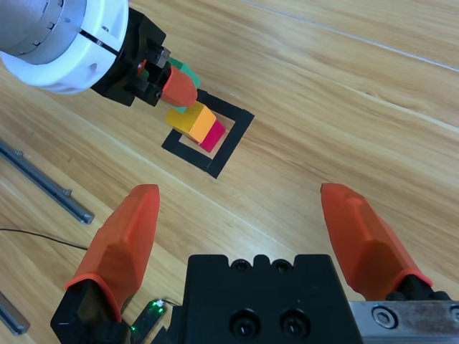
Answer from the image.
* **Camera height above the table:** 14.1 inches
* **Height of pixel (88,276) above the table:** 11.1 inches
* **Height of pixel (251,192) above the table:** 0.0 inches
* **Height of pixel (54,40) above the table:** 10.1 inches
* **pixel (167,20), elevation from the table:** 0.0 inches
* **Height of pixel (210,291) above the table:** 11.1 inches
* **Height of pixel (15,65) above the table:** 9.7 inches
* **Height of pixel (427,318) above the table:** 10.5 inches
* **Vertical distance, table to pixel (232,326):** 11.3 inches
